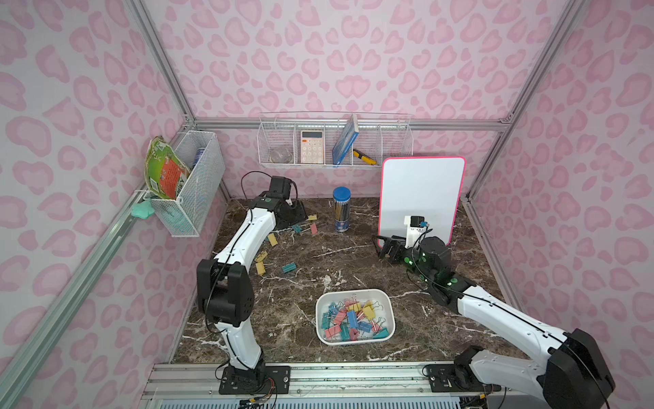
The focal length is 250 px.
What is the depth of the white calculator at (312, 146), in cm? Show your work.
Endpoints: (312, 129), (312, 164)
Actual span ≈ 13.1 cm
Span in pixels = 164 - 129 = 35 px
Distance from the camera = focal length * actual span / span in pixels = 250 * 13.1 / 35 = 93.6 cm
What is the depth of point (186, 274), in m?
0.956
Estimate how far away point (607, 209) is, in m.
0.658
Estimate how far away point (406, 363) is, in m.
0.784
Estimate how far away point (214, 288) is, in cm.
52.8
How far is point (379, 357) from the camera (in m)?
0.789
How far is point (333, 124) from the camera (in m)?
0.953
